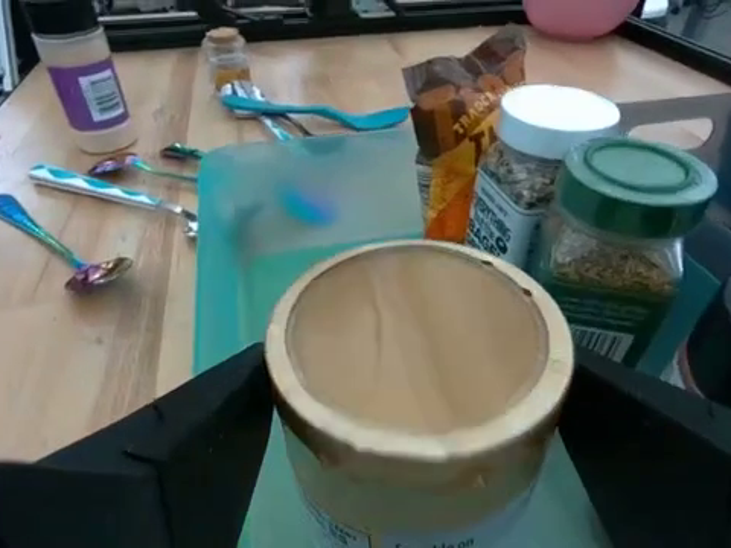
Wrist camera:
| less depth (point (562, 382) vs point (131, 395)) | point (562, 382) |
| more remote of point (44, 277) and point (482, 458) | point (44, 277) |
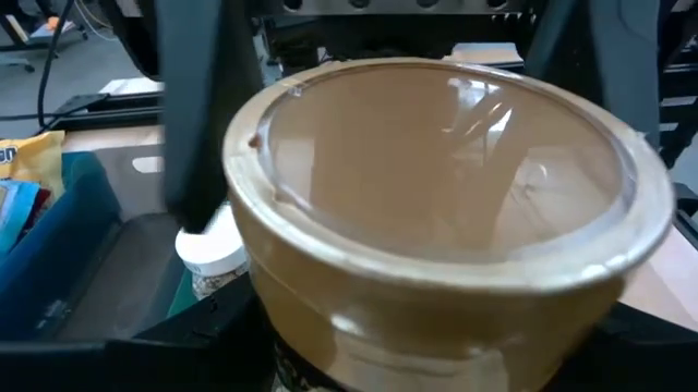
| less depth (point (106, 38) vs point (676, 144)) | point (676, 144) |
| more remote of point (354, 304) and point (650, 289) | point (650, 289) |
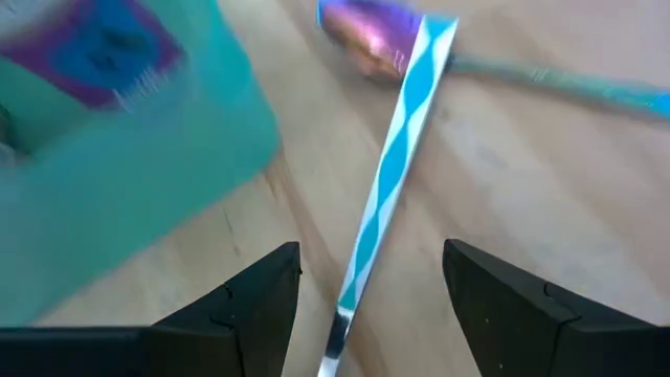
| less depth (point (642, 220) vs point (345, 46)) | point (642, 220) |
| more remote of point (72, 57) and point (119, 170) | point (119, 170) |
